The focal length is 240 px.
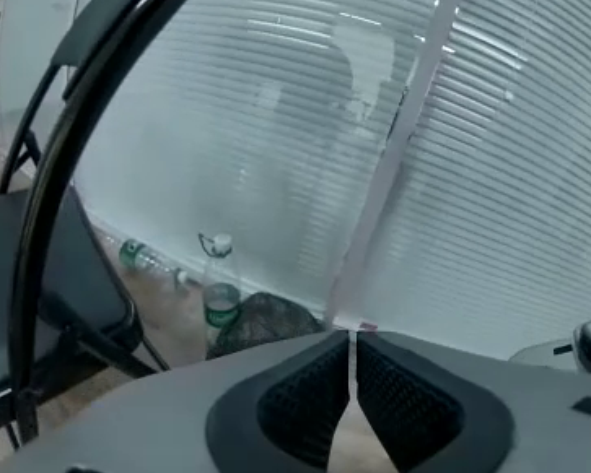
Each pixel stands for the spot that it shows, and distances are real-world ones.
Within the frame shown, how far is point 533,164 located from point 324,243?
52.8cm

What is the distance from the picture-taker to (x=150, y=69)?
542 millimetres

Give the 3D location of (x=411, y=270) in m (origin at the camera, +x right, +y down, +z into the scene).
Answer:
(0.291, 0.093, 0.582)

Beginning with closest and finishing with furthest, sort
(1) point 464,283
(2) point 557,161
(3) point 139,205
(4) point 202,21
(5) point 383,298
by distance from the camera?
(2) point 557,161, (4) point 202,21, (1) point 464,283, (5) point 383,298, (3) point 139,205

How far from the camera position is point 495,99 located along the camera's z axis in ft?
1.075

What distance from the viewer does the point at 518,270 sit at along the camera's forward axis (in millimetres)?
475

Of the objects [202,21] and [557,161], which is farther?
[202,21]

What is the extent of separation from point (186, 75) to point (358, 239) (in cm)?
58.4

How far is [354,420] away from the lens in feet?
1.791

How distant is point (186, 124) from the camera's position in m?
0.587

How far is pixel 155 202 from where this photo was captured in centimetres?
75.0

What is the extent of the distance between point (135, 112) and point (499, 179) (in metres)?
0.948

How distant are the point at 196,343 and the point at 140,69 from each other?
0.751m

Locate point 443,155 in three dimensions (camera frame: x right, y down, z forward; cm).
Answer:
(29.8, -16.6, 42.2)

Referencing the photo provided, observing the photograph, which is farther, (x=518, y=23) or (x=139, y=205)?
(x=139, y=205)

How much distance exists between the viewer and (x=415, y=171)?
0.460 metres

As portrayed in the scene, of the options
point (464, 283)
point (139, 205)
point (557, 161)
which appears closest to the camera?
point (557, 161)

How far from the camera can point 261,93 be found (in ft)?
1.607

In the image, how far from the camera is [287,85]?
1.519 ft

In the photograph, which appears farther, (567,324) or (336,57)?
(567,324)

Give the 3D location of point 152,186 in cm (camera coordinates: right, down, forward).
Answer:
(-44.2, -14.4, 72.3)

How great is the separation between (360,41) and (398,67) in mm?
89

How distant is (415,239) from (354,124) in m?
0.306
